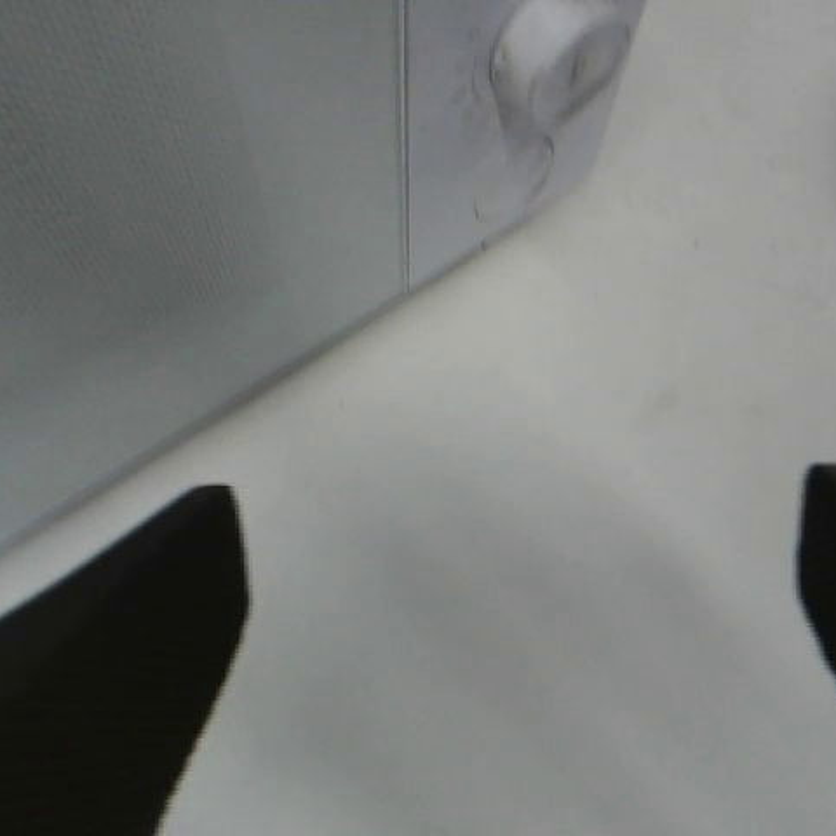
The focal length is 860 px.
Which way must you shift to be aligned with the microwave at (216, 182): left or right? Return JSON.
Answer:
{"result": "left"}
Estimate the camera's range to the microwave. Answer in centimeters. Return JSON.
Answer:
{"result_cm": 19.2}
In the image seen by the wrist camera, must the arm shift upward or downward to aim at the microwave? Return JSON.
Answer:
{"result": "up"}
